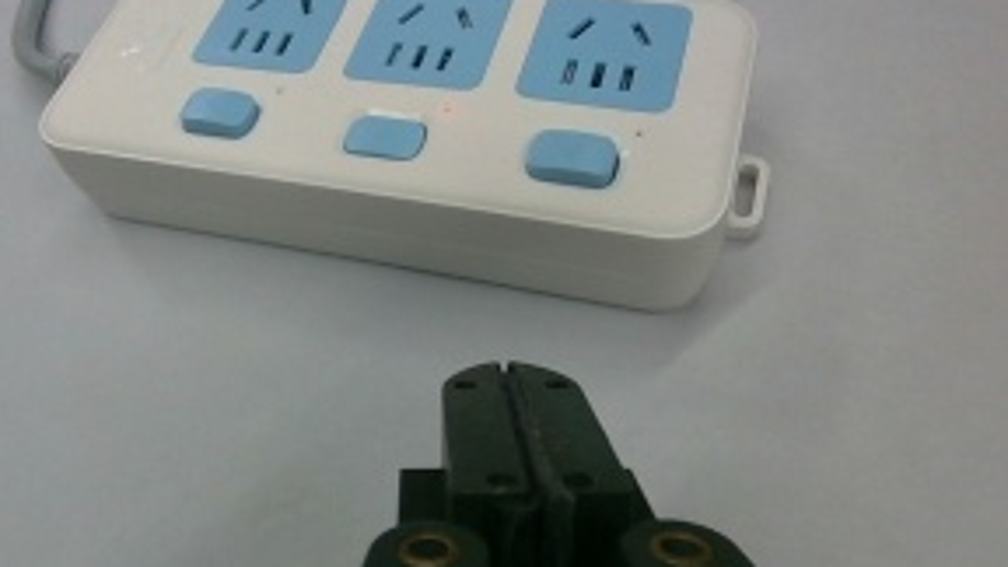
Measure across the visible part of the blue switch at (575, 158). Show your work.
Actual size ~ 1.9 cm
Opposite edges: (526, 152), (616, 164)
Apparent size = sqrt((616 - 526)**2 + (164 - 152)**2) = 91 px
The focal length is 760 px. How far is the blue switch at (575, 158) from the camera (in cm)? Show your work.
Depth = focal length * actual size / apparent size = 760 * 1.9 / 91 = 15.9 cm
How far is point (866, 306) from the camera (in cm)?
16.7
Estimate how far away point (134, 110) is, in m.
0.187
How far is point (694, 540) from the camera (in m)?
0.073
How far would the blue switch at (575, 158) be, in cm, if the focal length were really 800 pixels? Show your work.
Depth = focal length * actual size / apparent size = 800 * 1.9 / 91 = 16.7 cm
